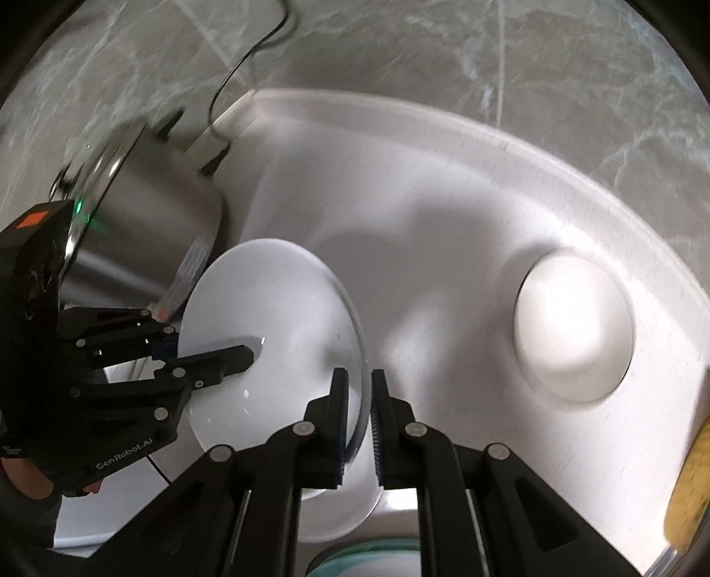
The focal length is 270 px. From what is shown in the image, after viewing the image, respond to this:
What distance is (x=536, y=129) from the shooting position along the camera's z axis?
0.600 ft

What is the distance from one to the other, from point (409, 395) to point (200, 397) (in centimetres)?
17.5

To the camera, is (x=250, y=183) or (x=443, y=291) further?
(x=250, y=183)

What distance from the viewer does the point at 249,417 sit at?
0.521 feet

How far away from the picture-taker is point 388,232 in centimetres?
28.4

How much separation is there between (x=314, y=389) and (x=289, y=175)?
32.3 centimetres

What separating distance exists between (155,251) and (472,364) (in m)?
0.365

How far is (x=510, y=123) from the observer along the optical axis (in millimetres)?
199

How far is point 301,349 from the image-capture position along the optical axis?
16.3 cm

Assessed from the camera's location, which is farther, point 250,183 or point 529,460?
point 250,183

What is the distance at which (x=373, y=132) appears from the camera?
1.074 ft

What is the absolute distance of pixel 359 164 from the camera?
32.4cm

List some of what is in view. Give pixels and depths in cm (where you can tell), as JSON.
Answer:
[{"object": "glass lid", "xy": [90, 164]}, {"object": "white dish", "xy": [337, 511], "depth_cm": 21.6}]

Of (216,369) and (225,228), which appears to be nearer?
(216,369)

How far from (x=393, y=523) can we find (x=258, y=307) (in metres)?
0.238

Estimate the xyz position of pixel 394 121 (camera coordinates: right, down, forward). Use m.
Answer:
(0.048, -0.242, 0.291)

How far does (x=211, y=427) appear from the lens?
149 mm

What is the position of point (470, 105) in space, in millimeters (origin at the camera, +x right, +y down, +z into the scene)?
(122, -217, 213)
